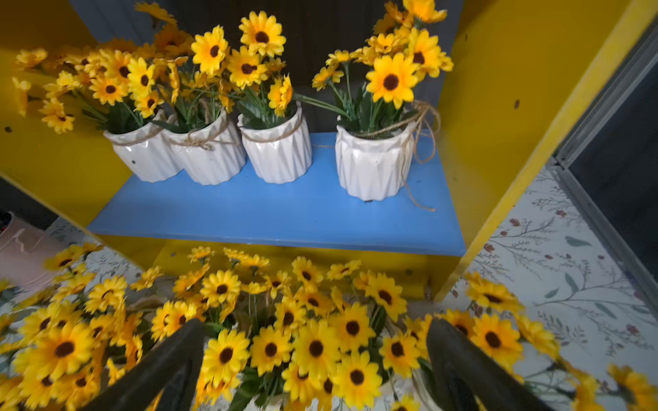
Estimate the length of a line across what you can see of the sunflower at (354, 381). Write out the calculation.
Physical size ~ 3.6 cm
Edge pixels: (337, 386), (379, 375)
Apparent size = sqrt((379 - 337)**2 + (386 - 375)**2) = 43 px
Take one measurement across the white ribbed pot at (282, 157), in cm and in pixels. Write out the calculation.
Physical size ~ 8.4 cm
Edge pixels: (246, 152), (309, 138)
Apparent size = sqrt((309 - 246)**2 + (152 - 138)**2) = 65 px
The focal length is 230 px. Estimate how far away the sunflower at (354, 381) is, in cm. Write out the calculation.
Distance = focal length * physical size / apparent size = 230 * 3.6 / 43 = 19.3 cm
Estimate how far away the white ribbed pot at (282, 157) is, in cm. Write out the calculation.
Distance = focal length * physical size / apparent size = 230 * 8.4 / 65 = 29.7 cm
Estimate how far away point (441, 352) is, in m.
0.088
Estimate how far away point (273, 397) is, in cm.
21.4
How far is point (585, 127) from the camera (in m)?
0.458
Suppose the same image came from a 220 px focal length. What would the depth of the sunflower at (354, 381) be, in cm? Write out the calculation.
Distance = focal length * physical size / apparent size = 220 * 3.6 / 43 = 18.4 cm
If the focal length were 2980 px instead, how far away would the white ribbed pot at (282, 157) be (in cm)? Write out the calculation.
Distance = focal length * physical size / apparent size = 2980 * 8.4 / 65 = 385.1 cm
